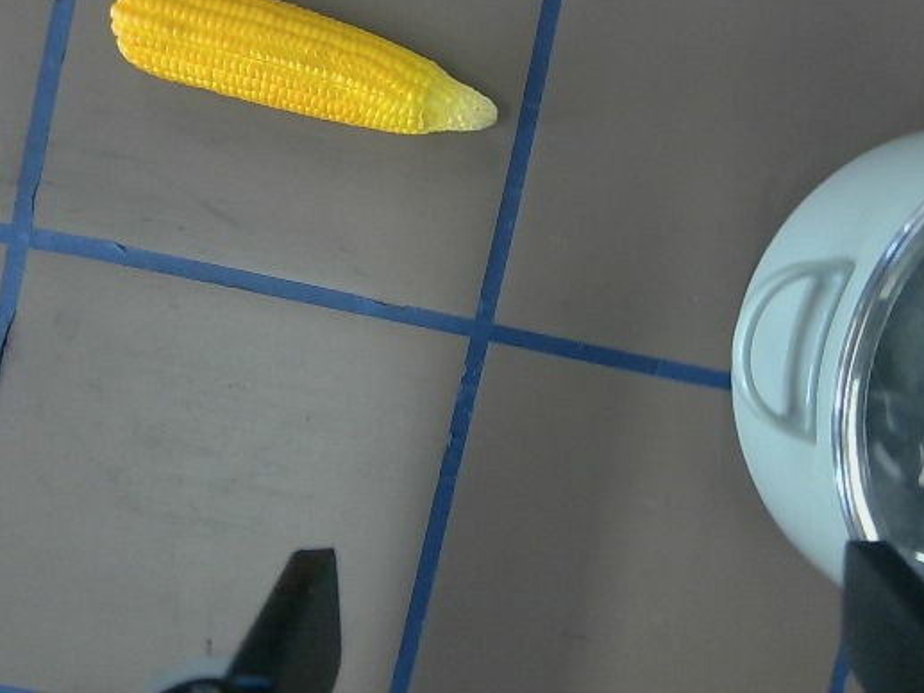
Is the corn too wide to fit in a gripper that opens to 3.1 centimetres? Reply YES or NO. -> YES
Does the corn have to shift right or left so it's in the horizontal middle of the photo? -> right
